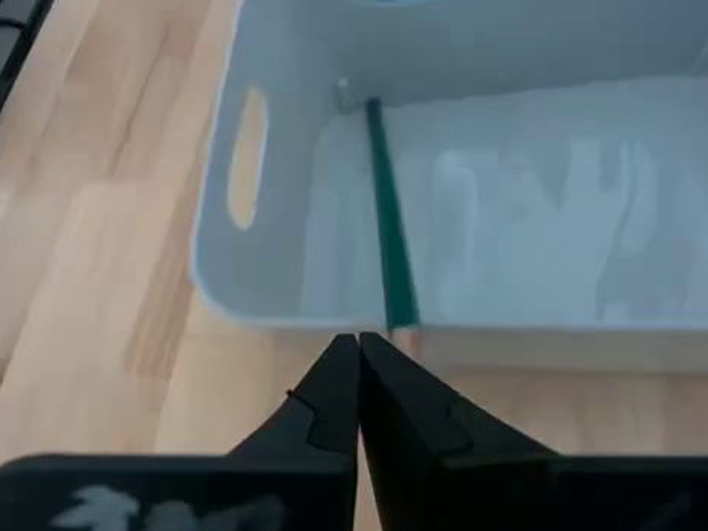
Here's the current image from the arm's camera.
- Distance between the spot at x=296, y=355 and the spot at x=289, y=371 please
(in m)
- Somewhere around 0.007 metres.
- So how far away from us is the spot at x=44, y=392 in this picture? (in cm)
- Approximately 21.5 centimetres.
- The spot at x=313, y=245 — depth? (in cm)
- Around 21.4 centimetres.
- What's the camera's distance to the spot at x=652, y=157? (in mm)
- 200 millimetres.
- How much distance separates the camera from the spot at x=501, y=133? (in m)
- I'd say 0.217 metres.
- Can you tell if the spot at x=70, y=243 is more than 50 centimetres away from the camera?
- No
